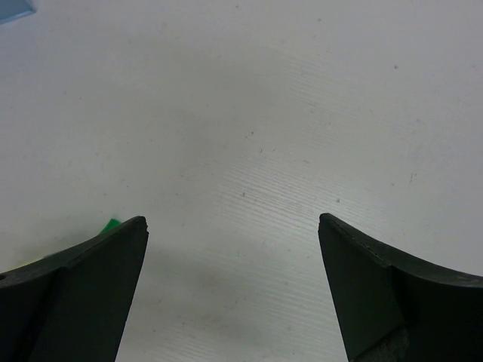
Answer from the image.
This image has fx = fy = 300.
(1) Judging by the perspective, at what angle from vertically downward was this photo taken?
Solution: 11°.
